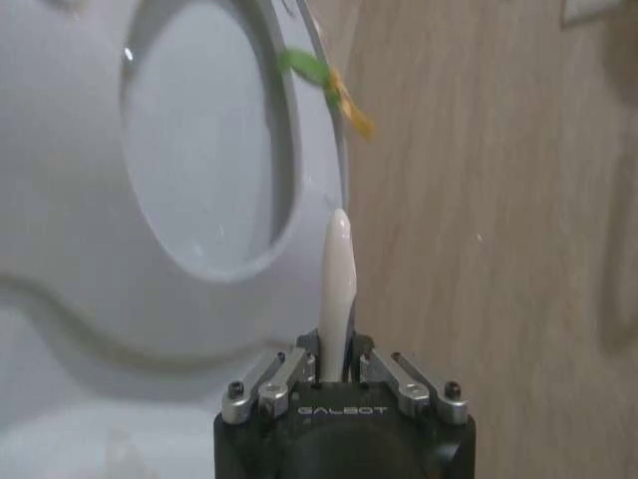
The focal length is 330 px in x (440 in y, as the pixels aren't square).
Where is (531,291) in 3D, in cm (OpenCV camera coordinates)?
(36.4, 6.5, 54.6)

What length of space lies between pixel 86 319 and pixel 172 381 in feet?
0.319

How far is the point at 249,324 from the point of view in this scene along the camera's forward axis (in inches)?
13.50

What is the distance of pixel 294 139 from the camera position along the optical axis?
41.4 cm

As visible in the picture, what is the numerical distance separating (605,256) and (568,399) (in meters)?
0.176

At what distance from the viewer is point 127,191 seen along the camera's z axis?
0.248 metres

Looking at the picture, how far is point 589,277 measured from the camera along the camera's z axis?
50.0cm

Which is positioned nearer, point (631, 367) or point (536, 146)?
point (631, 367)

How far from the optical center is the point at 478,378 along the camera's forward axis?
0.568m

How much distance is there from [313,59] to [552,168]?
0.453m

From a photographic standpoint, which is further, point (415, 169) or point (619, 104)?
point (415, 169)

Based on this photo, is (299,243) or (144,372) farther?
(299,243)

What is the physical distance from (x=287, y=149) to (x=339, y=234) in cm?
25.4

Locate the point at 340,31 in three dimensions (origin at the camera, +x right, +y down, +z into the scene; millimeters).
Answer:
(61, -475, 969)

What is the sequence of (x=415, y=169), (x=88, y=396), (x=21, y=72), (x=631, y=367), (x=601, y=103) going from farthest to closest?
(x=415, y=169) → (x=601, y=103) → (x=631, y=367) → (x=88, y=396) → (x=21, y=72)

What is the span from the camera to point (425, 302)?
2.183 feet

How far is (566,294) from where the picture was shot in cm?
51.4

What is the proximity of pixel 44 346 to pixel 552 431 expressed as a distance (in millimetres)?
632

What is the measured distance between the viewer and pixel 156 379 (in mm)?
305

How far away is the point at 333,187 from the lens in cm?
43.2

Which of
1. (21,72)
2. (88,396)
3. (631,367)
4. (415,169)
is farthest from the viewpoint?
(415,169)

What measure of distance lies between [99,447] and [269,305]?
173 mm

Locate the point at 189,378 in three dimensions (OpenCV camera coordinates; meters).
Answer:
(-0.132, 0.104, 0.325)
